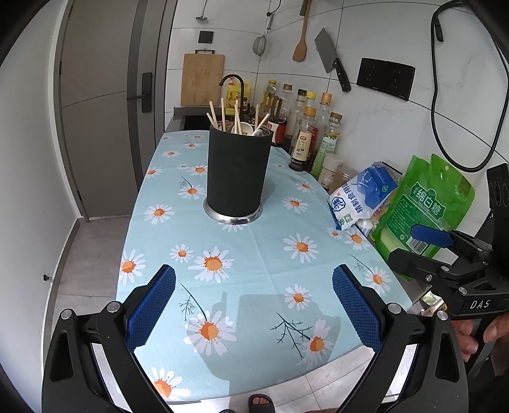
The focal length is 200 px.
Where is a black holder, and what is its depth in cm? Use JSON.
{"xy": [238, 173], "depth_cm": 30.6}
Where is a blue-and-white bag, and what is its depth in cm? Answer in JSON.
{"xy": [363, 199], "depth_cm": 39.1}
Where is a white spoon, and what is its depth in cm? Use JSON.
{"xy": [243, 128], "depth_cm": 35.2}
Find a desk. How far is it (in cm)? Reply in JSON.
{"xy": [254, 254], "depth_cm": 31.1}
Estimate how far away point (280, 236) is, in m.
0.352
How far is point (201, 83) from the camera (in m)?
1.015
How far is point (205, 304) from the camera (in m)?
0.228
